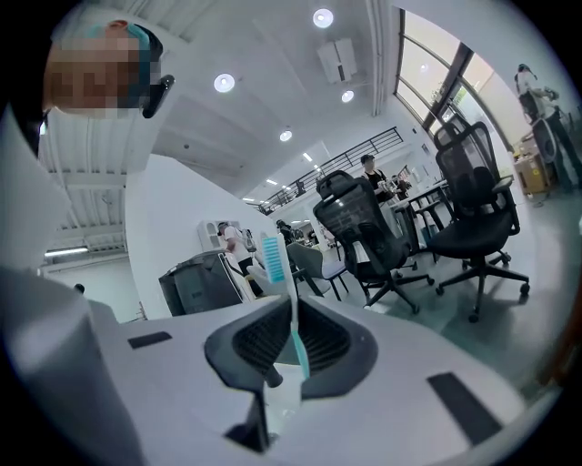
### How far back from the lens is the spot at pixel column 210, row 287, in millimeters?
about 1095 mm

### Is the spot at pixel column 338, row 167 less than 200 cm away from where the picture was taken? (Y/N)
N

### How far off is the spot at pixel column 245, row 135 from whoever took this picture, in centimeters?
about 493.9 cm

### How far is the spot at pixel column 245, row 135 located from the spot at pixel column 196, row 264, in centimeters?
about 586.8 cm

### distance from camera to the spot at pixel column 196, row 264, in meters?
about 1.091 m

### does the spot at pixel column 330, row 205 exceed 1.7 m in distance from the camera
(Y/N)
N

